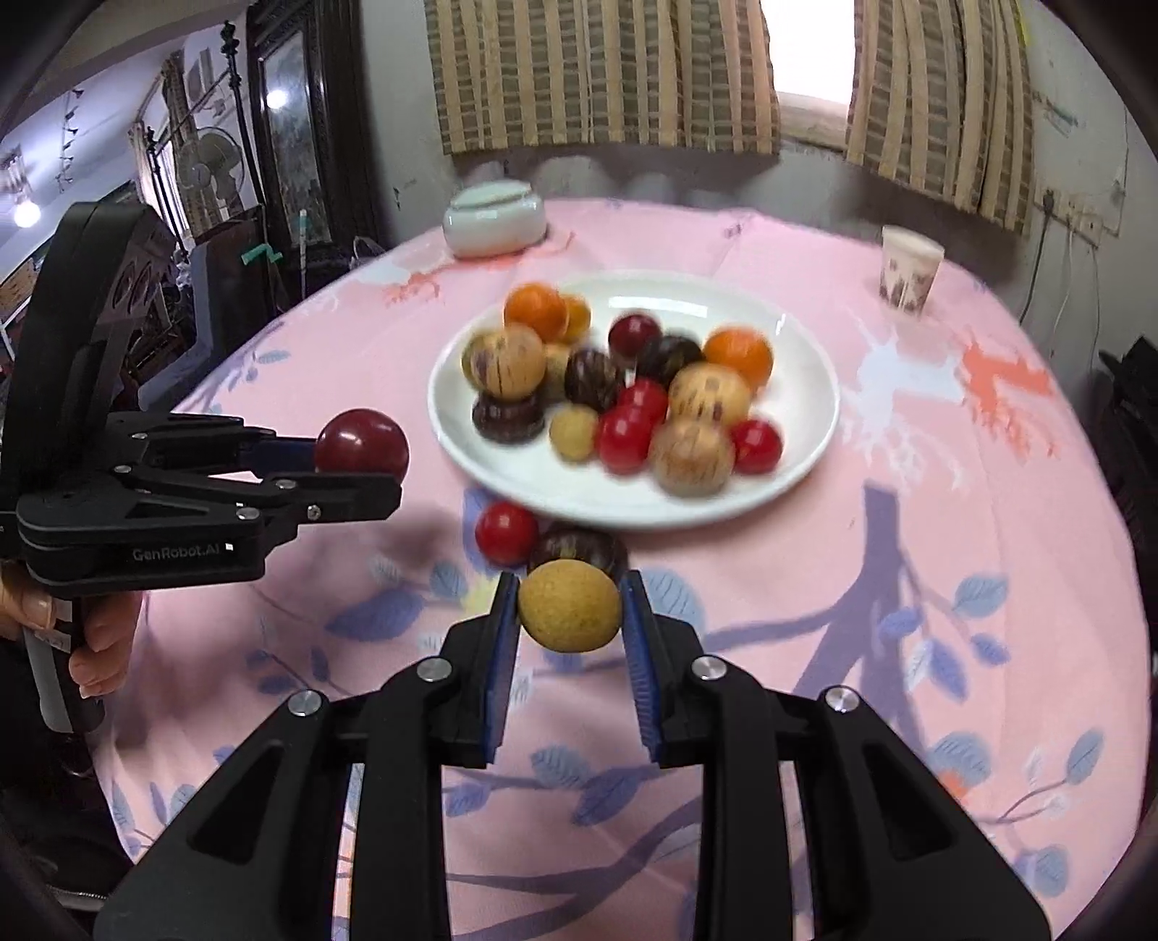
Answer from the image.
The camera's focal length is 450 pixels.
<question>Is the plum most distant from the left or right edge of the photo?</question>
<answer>right</answer>
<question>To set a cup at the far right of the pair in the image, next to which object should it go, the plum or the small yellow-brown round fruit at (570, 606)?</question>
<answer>the small yellow-brown round fruit</answer>
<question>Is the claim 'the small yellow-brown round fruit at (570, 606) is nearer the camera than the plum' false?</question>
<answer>no</answer>
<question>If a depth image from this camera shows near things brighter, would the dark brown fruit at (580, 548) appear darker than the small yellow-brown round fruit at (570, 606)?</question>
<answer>yes</answer>
